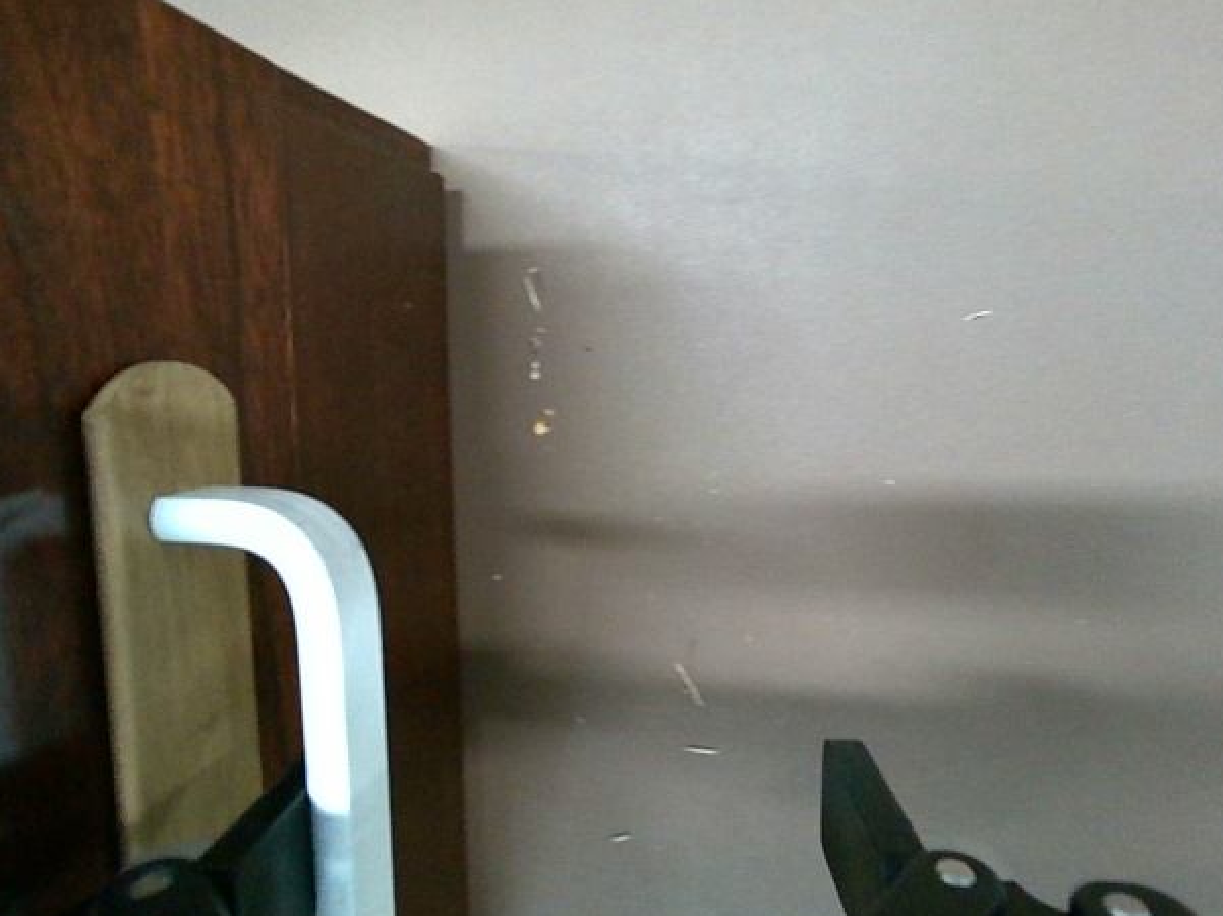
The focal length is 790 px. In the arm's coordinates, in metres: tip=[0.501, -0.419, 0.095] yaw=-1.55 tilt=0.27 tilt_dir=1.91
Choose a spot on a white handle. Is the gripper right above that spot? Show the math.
White handle: at (334, 676)
Where the gripper would land: (687, 597)
Offset right in the picture ≈ -0.027 m
Offset up in the picture ≈ 0.036 m, ignoring height (the point only appears below the landing spot because of the viewpoint)
Picture right, in the arm's axes = (cos(yaw), sin(yaw)) = (cos(-1.55), sin(-1.55)) = (0.021, -1.000)
Picture up, in the arm's axes = (-sin(yaw), cos(yaw)) = (1.000, 0.021)
Move = offset right × picture right + offset up × picture up = -0.027 × (0.021, -1.000) + 0.036 × (1.000, 0.021) = (0.035, 0.028) m
Target = tip + move = (0.501, -0.419) + (0.035, 0.028) = (0.536, -0.391) m
Length of the move = √(0.035² + 0.028²) = 0.045 m
Lined up (within 0.02 m)? 0.045 ≥ 0.02, so no
